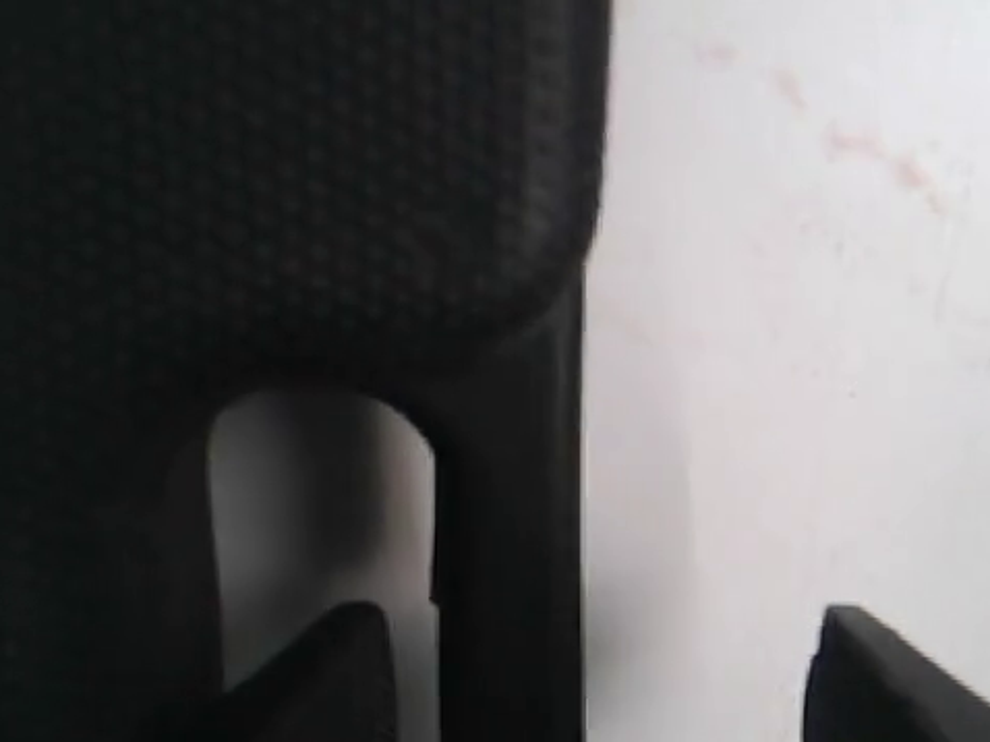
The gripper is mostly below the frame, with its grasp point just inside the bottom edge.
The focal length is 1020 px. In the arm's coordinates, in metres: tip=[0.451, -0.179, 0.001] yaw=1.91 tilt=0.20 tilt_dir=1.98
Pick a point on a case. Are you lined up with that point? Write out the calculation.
Case: pixel (264, 208)
Where the gripper would land: (558, 601)
Gap right in the image ≈ -0.030 m
Gap up in the image ≈ 0.062 m
Image right, in the arm's axes = (cos(yaw), sin(yaw)) = (cos(1.91), sin(1.91)) = (-0.333, 0.943)
Image up, in the arm's axes = (-sin(yaw), cos(yaw)) = (-0.943, -0.333)
Move = gap right × image right + gap up × image up = -0.030 × (-0.333, 0.943) + 0.062 × (-0.943, -0.333) = (-0.048, -0.049) m
Goal = tip + move = (0.451, -0.179) + (-0.048, -0.049) = (0.403, -0.228) m
Length of the move = √((-0.048)² + (-0.049)²) = 0.069 m
Lined up (within 0.02 m)? 0.069 ≥ 0.02, so no
